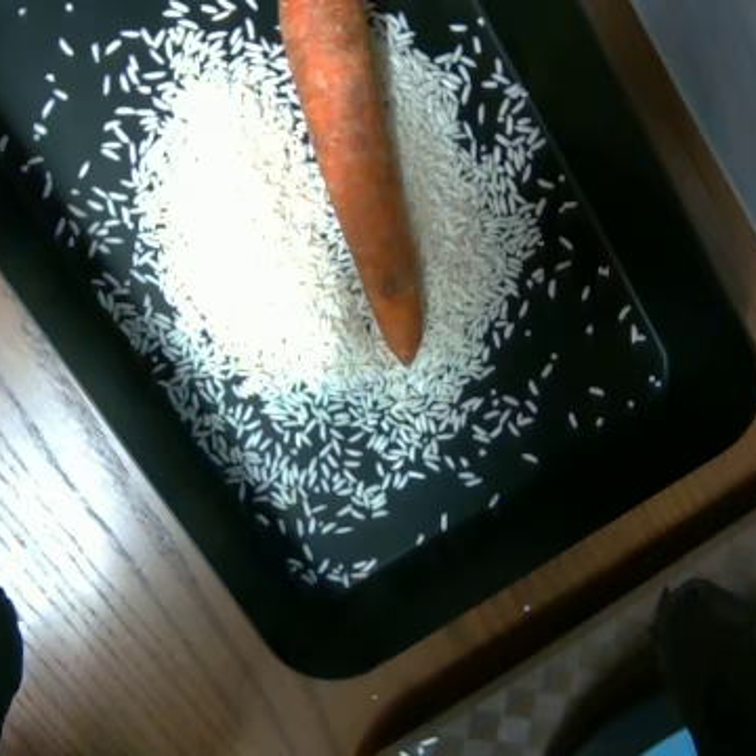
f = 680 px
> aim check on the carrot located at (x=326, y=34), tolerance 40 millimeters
No
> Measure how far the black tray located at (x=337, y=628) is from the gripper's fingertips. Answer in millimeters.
167
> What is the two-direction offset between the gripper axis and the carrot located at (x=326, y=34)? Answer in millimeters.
left 2 / up 75
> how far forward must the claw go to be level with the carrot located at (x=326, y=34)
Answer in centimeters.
16
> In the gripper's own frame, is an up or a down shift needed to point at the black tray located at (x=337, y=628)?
down
